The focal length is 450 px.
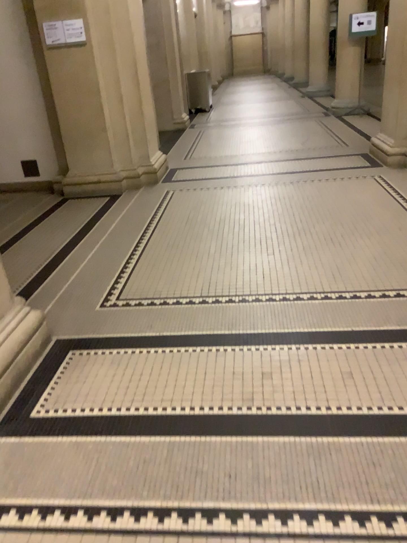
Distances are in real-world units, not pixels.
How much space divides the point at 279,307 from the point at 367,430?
3.22 feet

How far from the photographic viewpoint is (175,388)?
2.01 metres

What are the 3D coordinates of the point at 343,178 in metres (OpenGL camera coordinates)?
(1.55, 0.96, -4.91)

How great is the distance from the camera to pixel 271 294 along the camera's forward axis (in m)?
2.73

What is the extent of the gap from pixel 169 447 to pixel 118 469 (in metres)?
0.20

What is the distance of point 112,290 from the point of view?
2.96 m

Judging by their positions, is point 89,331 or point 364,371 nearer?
point 364,371

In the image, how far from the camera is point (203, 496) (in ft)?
4.92

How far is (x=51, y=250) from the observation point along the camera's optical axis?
376cm

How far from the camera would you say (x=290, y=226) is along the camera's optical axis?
3.74 metres

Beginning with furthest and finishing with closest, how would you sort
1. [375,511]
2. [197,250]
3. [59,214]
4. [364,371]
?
[59,214] > [197,250] > [364,371] > [375,511]

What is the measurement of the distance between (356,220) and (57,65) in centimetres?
358

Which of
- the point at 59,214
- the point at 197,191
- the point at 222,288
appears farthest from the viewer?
the point at 197,191

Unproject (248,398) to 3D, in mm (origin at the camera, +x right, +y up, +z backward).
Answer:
(194, -569, -1907)

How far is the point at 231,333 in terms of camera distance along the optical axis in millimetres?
2391

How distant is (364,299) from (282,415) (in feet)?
3.49

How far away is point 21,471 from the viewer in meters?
1.67

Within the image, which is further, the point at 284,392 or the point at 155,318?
the point at 155,318

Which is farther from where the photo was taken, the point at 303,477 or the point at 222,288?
the point at 222,288

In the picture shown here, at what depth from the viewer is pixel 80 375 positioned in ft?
7.11

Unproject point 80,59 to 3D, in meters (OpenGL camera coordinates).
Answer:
(-1.32, 2.23, -4.83)

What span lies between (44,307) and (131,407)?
1.19 metres

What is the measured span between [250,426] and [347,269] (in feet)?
4.97
